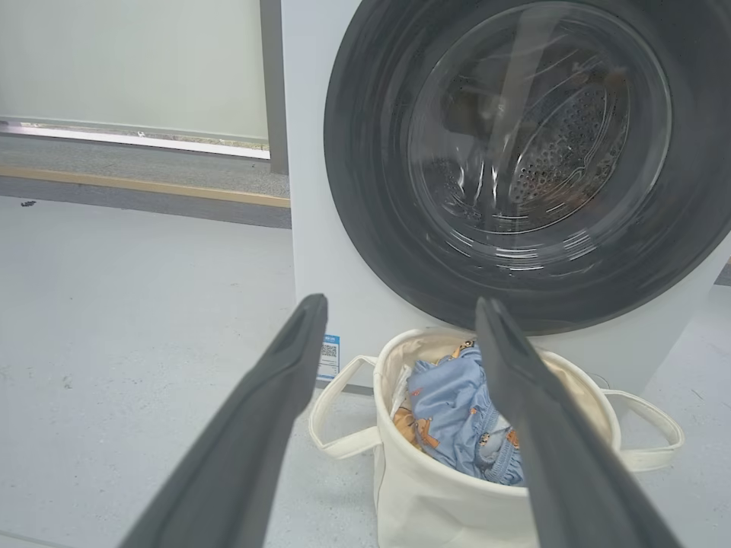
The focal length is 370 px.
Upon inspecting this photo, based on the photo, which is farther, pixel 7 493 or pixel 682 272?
pixel 7 493

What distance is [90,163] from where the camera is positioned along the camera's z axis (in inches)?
57.86

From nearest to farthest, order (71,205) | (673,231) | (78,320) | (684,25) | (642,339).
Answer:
(684,25) < (673,231) < (642,339) < (78,320) < (71,205)

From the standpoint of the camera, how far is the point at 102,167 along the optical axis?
1.445 metres

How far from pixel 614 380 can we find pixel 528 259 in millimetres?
293

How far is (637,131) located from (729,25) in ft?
0.428

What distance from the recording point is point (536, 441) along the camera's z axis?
66mm

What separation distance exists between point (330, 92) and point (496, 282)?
1.065ft

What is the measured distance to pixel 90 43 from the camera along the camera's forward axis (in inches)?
55.86

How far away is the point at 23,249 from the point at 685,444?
5.694 ft

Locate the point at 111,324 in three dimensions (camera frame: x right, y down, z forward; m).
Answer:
(-0.572, 0.114, 0.915)

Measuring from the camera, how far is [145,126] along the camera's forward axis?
158.6 cm

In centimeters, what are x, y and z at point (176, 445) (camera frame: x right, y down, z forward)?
(-30.6, 28.0, 65.2)

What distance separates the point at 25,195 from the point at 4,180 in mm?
89

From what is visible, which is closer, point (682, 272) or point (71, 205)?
point (682, 272)

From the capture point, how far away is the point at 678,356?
836 millimetres

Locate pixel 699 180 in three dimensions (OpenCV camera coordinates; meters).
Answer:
(0.383, -0.108, 0.381)

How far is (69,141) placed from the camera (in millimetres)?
1630

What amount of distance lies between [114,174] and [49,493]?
1140 millimetres

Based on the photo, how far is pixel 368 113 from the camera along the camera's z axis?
44.7 centimetres

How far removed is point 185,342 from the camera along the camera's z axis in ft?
2.857

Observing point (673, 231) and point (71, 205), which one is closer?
point (673, 231)

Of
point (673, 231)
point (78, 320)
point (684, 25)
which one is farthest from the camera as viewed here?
point (78, 320)
